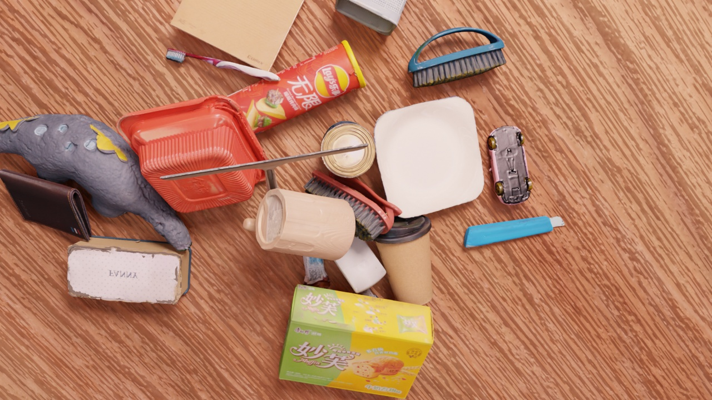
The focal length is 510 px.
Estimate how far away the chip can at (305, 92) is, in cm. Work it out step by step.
Edges: (245, 115), (357, 61)
Real size parallel to the image plane ≈ 17.9 cm
Size in the image = √((357 − 245)² + (115 − 61)²) = 124 px
Depth = focal length × real size ÷ size in the image = 510 × 17.9 ÷ 124 = 73.6 cm
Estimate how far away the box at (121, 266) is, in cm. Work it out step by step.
Edges: (67, 265), (190, 275)
Real size parallel to the image plane ≈ 18.9 cm
Size in the image = √((190 − 67)² + (275 − 265)²) = 123 px
Depth = focal length × real size ÷ size in the image = 510 × 18.9 ÷ 123 = 78.4 cm
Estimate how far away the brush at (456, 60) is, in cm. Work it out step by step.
Edges: (408, 68), (504, 43)
Real size parallel to the image plane ≈ 14.4 cm
Size in the image = √((504 − 408)² + (68 − 43)²) = 99 px
Depth = focal length × real size ÷ size in the image = 510 × 14.4 ÷ 99 = 74.2 cm
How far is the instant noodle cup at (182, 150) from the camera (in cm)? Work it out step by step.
Edges: (140, 167), (259, 142)
Real size parallel to the image plane ≈ 16.5 cm
Size in the image = √((259 − 140)² + (167 − 142)²) = 122 px
Depth = focal length × real size ÷ size in the image = 510 × 16.5 ÷ 122 = 69.0 cm
